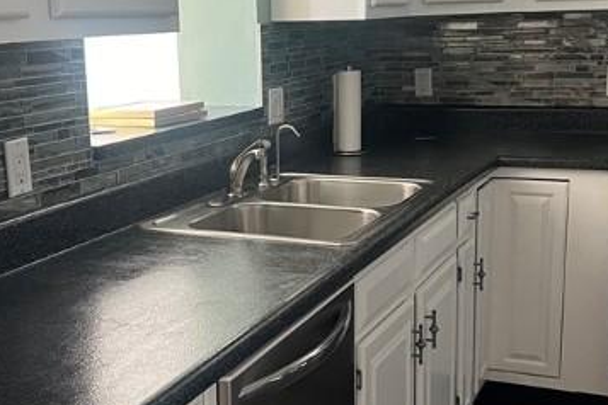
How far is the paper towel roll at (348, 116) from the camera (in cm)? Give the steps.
Endpoints: (347, 67), (347, 155)
Physical span ≈ 30.3 cm
Span in pixels = 155 − 67 = 88 px
Focal length ≈ 920 px
Distance from the camera = focal length × physical span ÷ span in pixels = 920 × 30.3 ÷ 88 = 316.8 cm
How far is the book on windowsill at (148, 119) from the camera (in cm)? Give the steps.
Endpoints: (90, 119), (206, 113)
Physical span ≈ 30.3 cm
Span in pixels = √((206 − 90)² + (119 − 113)²) = 116 px
Distance from the camera = focal length × physical span ÷ span in pixels = 920 × 30.3 ÷ 116 = 240.3 cm
